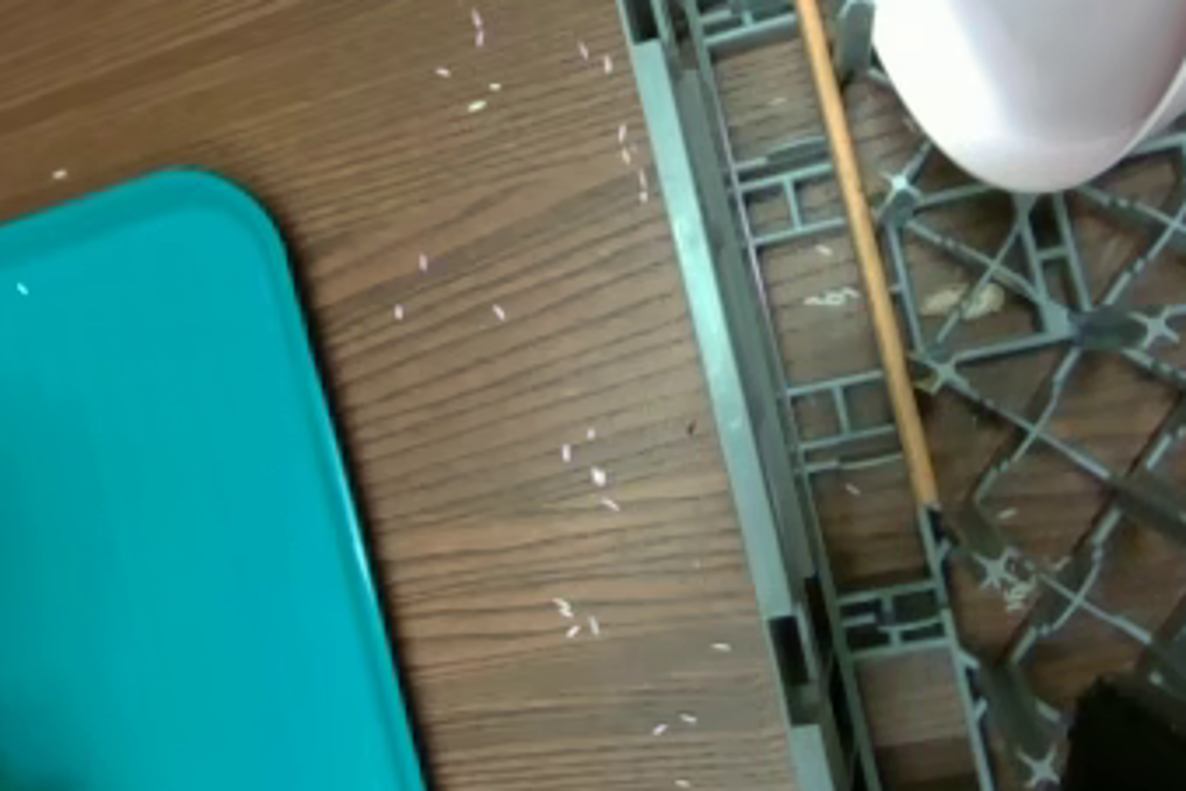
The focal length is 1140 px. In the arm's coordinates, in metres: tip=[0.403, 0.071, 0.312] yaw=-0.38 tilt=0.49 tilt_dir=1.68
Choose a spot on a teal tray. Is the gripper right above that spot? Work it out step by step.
Teal tray: pixel (29, 470)
Spot straight below the gripper: (725, 448)
Error right in the image ≈ -0.300 m
Error up in the image ≈ -0.030 m
Image right, in the arm's axes = (cos(yaw), sin(yaw)) = (cos(-0.38), sin(-0.38)) = (0.929, -0.371)
Image up, in the arm's axes = (-sin(yaw), cos(yaw)) = (0.371, 0.929)
Move = error right × image right + error up × image up = -0.300 × (0.929, -0.371) + (-0.030) × (0.371, 0.929) = (-0.290, 0.083) m
New position = tip + move = (0.403, 0.071) + (-0.290, 0.083) = (0.113, 0.154) m
Length of the move = √((-0.290)² + 0.083²) = 0.302 m
Lined up (within 0.02 m)? 0.302 ≥ 0.02, so no
